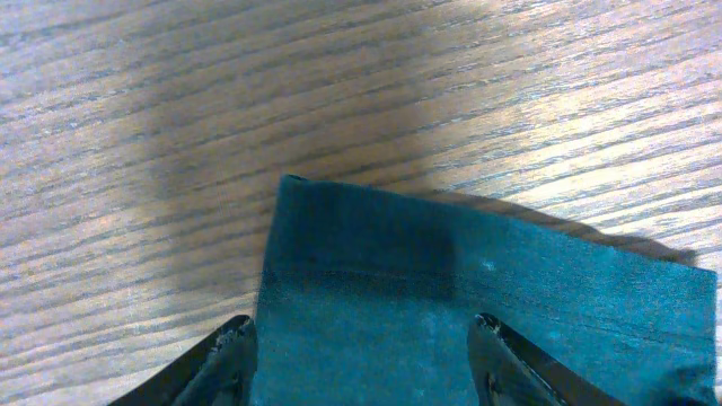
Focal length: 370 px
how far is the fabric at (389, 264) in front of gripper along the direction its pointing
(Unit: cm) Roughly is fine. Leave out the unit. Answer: 2
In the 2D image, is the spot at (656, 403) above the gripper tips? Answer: no
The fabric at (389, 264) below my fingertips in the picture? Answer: no
